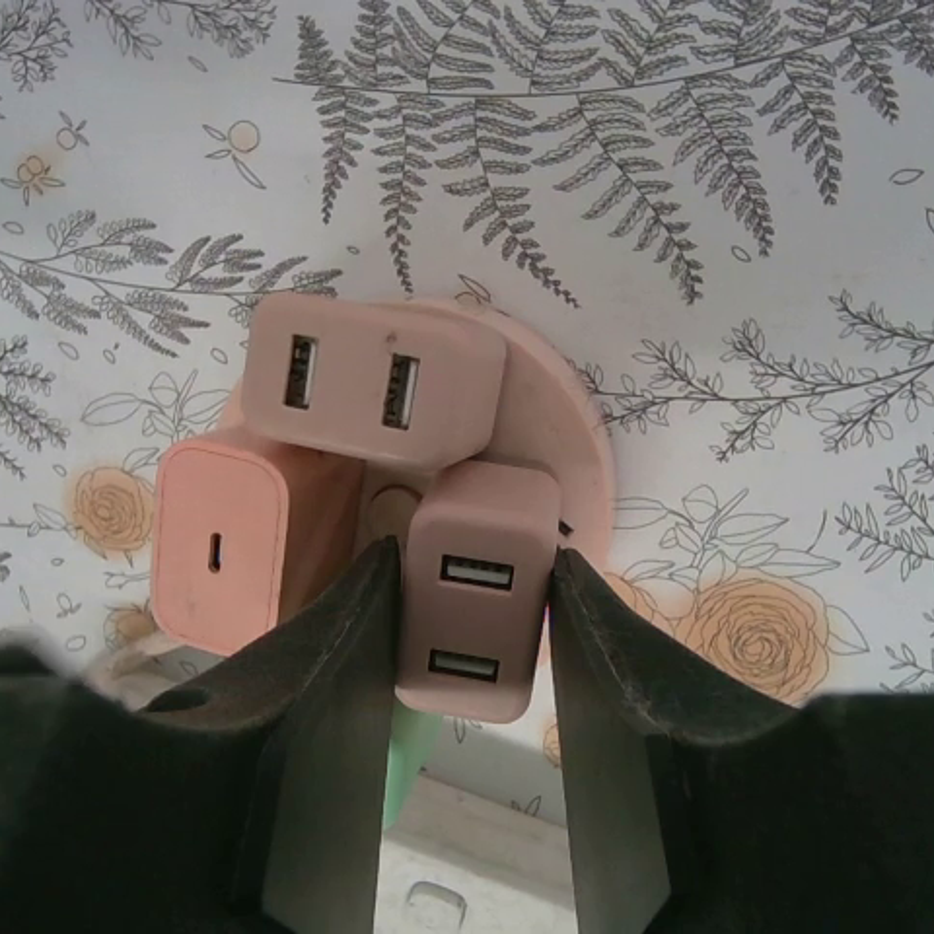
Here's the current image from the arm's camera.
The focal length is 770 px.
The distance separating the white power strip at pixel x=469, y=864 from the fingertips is 100 millimeters.
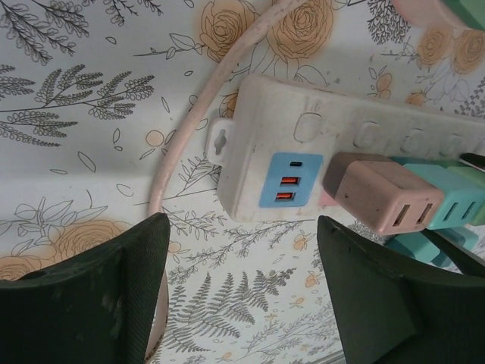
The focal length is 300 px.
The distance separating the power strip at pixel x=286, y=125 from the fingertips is 52 millimeters.
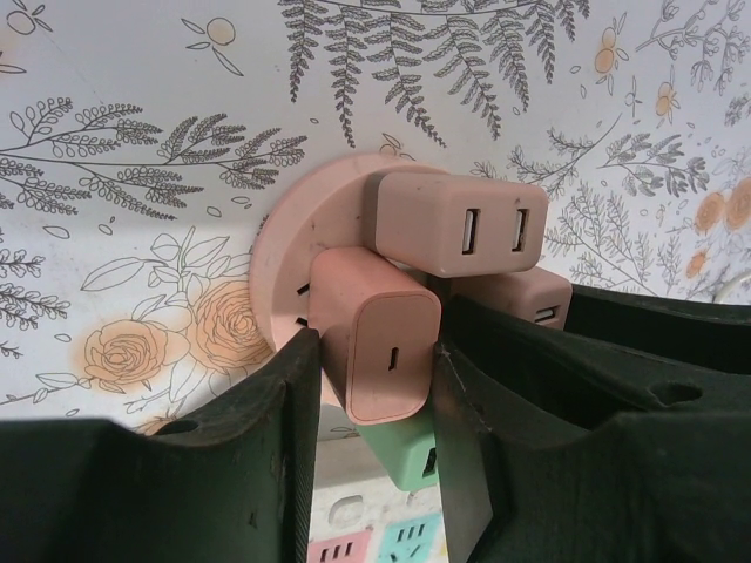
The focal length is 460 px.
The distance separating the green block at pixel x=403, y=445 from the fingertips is 33 millimeters.
